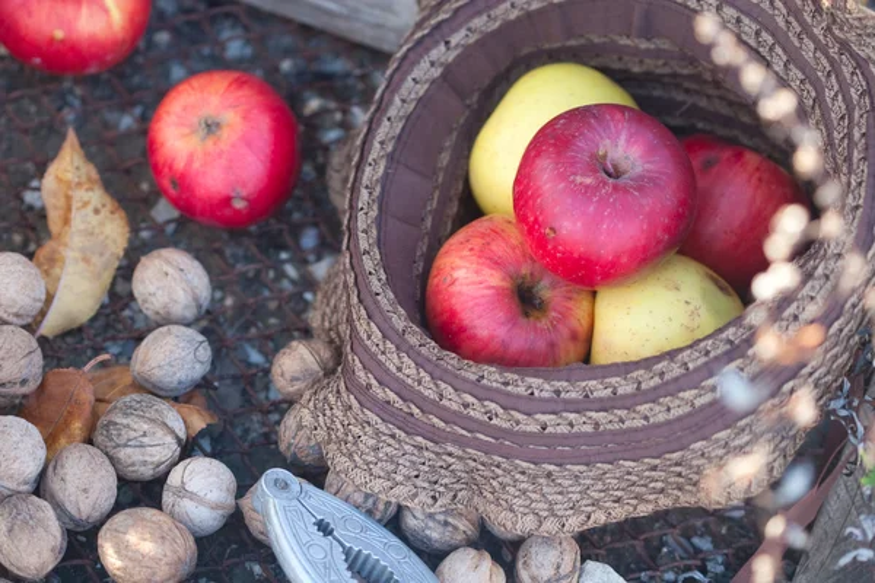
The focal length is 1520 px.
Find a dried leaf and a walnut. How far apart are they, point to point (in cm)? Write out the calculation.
Dried leaf: at (78, 241), depth ~ 69.3 cm
Walnut: at (140, 436), depth ~ 62.4 cm
Gap across the image ~ 9.3 cm
Depth gap = 69.3 - 62.4 = 6.9 cm
Straight-line distance = sqrt(gap across the image**2 + depth gap**2) = sqrt(9.3**2 + 6.9**2) = 11.6 cm
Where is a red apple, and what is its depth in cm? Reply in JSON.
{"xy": [604, 194], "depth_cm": 57.6}
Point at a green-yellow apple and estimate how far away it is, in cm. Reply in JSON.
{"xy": [527, 123], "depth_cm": 63.5}
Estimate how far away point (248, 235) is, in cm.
73.5
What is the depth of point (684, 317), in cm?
59.6
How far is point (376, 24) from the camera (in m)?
0.765
